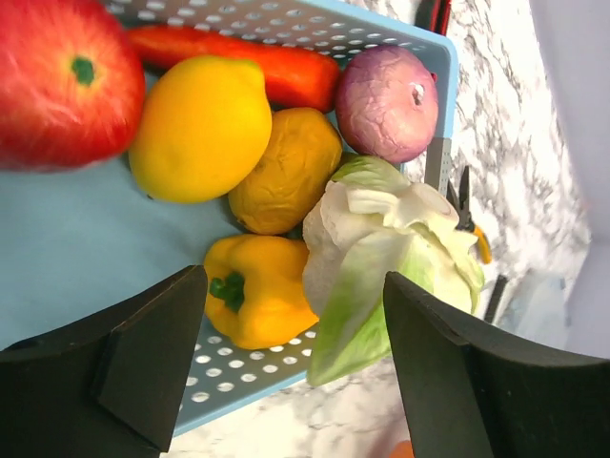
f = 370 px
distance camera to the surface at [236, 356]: 9.3 inches.
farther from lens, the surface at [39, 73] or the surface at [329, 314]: The surface at [329, 314].
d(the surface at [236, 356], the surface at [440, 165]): 7.6 inches.
